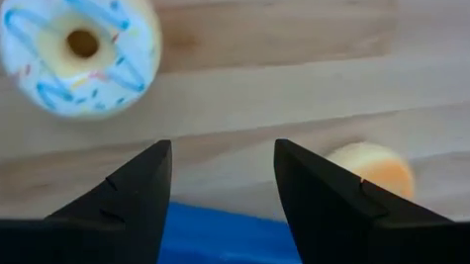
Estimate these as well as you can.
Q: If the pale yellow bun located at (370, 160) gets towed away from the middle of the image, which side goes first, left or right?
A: right
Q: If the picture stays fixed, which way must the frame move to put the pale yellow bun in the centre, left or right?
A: right
